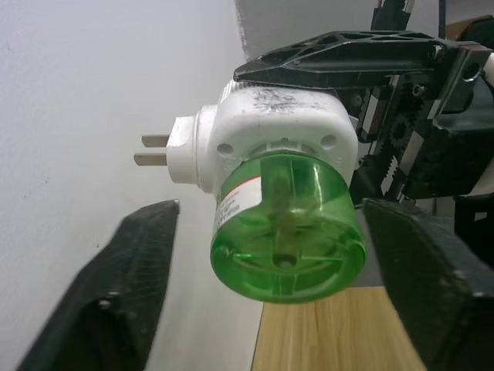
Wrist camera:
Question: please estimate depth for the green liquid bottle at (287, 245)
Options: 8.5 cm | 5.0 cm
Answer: 8.5 cm

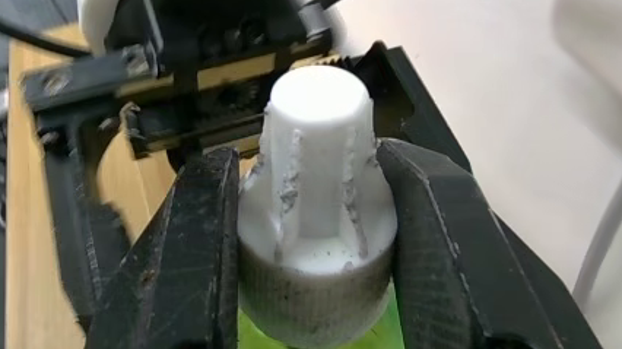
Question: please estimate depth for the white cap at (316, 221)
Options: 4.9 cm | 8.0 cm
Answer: 8.0 cm

